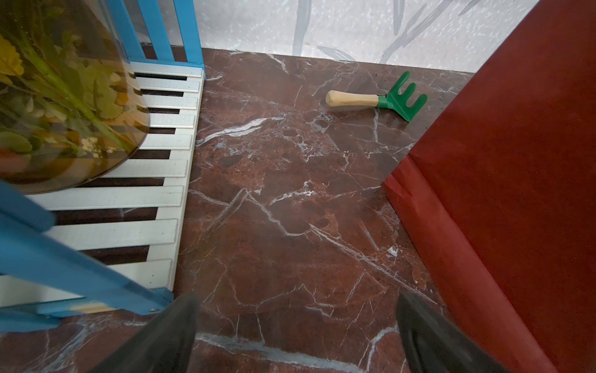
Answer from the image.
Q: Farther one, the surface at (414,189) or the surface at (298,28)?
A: the surface at (298,28)
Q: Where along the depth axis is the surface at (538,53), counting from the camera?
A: approximately 11.0cm
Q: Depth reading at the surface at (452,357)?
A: approximately 6.3cm
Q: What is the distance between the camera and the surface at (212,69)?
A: approximately 33.1cm
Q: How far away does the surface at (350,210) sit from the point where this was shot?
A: approximately 23.7cm
